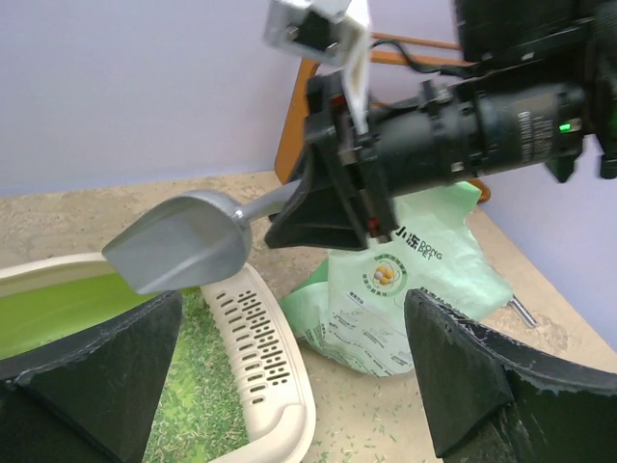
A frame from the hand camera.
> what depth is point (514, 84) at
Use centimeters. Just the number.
19.1
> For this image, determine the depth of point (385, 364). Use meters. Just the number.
0.457
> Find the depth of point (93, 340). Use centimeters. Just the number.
9.2
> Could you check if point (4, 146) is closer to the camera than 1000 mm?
yep
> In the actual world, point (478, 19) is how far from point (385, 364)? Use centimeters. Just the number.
38.3
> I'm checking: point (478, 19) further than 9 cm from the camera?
yep
